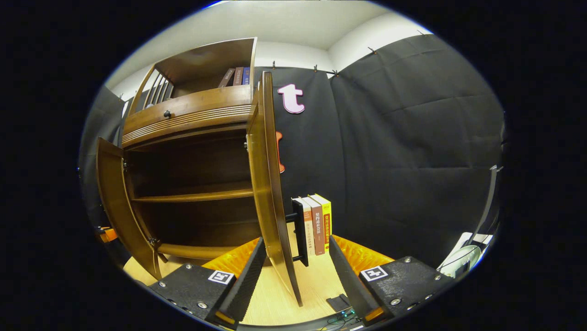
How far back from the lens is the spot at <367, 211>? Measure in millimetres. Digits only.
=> 990
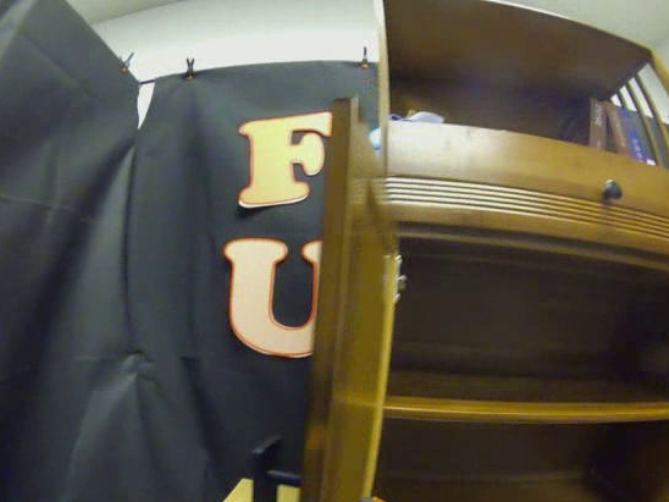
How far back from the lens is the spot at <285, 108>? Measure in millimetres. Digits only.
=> 1093
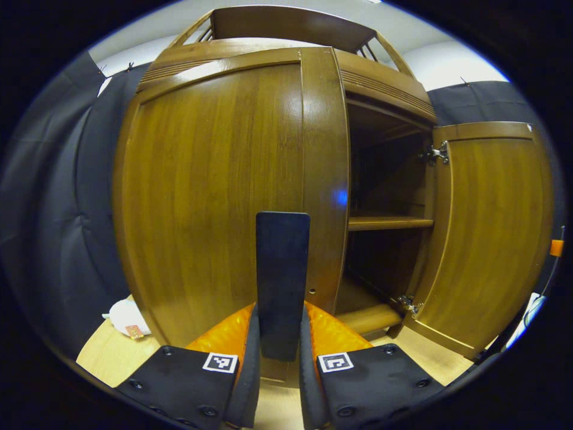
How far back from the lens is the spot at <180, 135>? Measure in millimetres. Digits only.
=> 163
